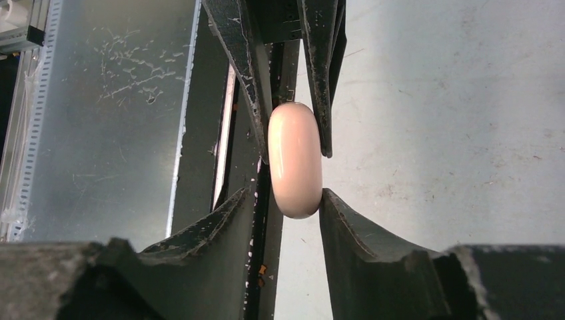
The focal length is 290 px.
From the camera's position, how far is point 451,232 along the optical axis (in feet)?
0.817

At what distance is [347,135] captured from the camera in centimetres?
29.7

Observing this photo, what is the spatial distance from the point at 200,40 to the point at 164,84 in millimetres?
80

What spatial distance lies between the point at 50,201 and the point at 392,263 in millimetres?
607

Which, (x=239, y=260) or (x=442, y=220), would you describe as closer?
(x=239, y=260)

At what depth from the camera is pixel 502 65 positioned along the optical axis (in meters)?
0.248

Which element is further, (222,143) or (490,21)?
(222,143)

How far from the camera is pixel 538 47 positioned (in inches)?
9.43

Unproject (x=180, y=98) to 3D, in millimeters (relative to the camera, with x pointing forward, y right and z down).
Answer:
(389, -141, -84)

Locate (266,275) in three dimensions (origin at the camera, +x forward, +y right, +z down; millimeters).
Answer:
(322, -21, 130)

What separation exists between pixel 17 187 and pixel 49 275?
0.689 meters

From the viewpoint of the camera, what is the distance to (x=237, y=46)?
0.124 m

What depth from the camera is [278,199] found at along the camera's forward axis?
0.124 metres

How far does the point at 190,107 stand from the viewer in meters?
0.378

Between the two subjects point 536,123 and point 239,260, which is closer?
point 239,260

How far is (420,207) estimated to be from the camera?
0.857 feet

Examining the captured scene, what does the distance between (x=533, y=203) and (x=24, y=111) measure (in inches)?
31.15
